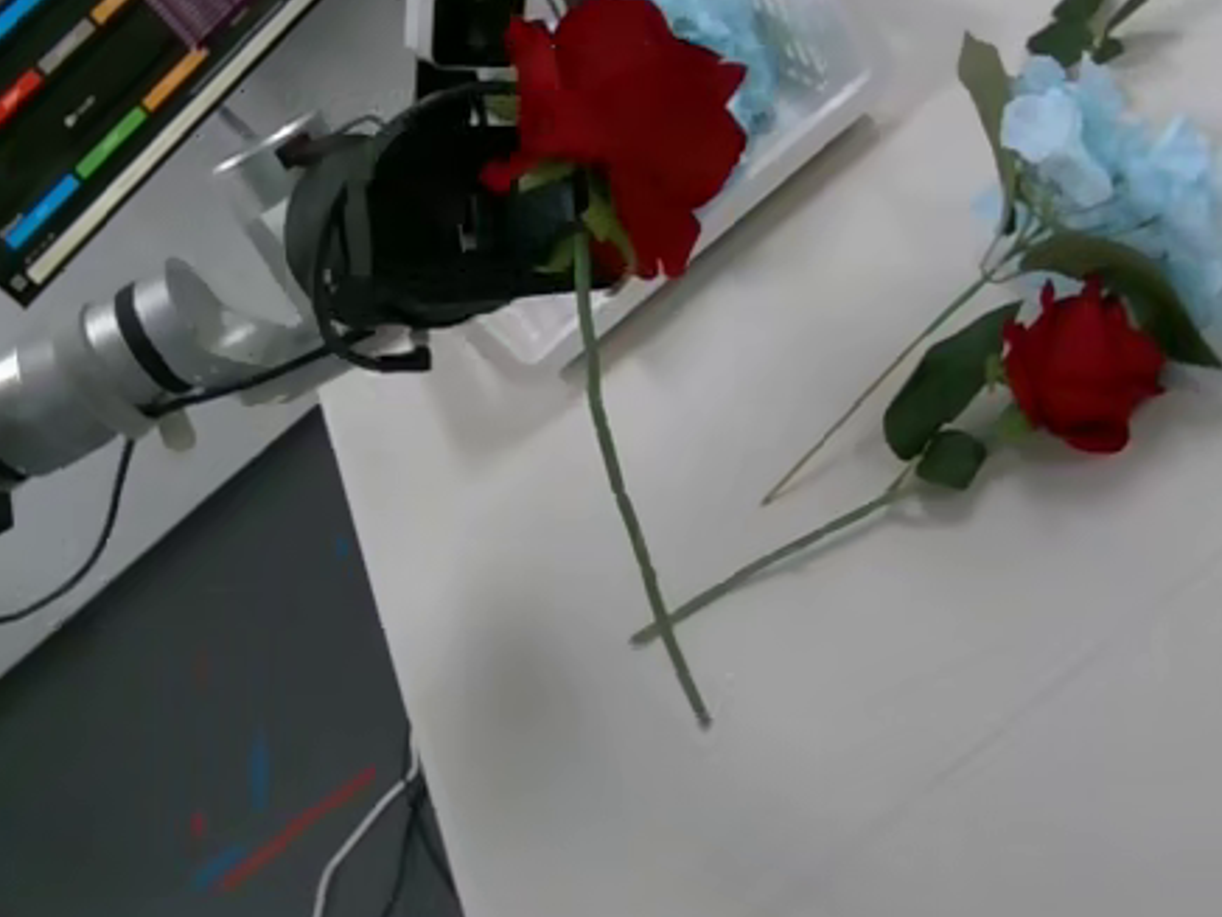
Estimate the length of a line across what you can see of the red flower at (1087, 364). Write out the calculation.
Physical size ≈ 6.3 cm
Edge pixels: (1030, 422), (1131, 321)
Size in pixels = √((1131 - 1030)² + (422 - 321)²) = 143 px
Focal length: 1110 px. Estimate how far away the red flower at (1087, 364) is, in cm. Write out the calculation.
Distance from the camera = focal length × physical size / size in pixels = 1110 × 6.3 / 143 = 48.9 cm
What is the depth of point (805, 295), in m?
0.736
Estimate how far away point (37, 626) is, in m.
2.875
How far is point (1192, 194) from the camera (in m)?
0.485
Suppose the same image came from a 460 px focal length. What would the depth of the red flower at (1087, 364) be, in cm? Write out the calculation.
Distance from the camera = focal length × physical size / size in pixels = 460 × 6.3 / 143 = 20.3 cm
